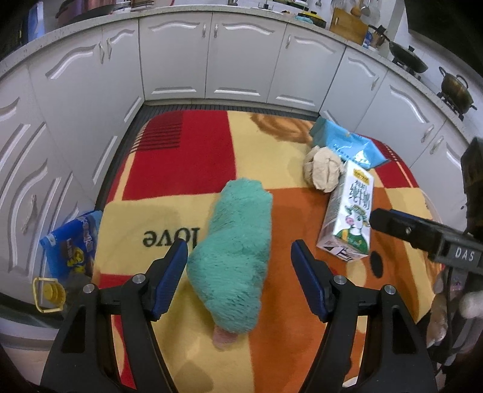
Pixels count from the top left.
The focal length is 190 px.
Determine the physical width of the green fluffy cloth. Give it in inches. around 2.1 inches
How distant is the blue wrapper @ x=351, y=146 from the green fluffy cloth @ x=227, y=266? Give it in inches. around 8.6 inches
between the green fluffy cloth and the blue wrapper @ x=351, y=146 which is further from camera the blue wrapper
